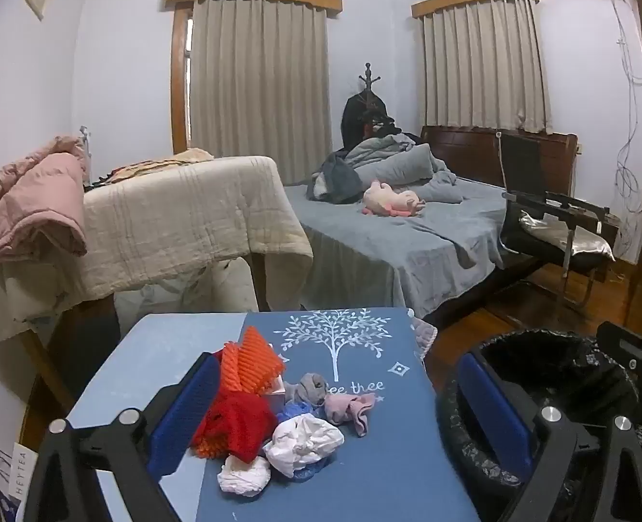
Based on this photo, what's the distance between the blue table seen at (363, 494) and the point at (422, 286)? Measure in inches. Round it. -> approx 35 in
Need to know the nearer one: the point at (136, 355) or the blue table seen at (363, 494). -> The closer one is the blue table seen at (363, 494).
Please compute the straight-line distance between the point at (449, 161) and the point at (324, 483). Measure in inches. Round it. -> Close to 124 in.
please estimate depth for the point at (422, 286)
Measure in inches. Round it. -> The point at (422, 286) sits about 42 in away.
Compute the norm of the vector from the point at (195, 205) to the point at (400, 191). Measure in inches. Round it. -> That's roughly 52 in.
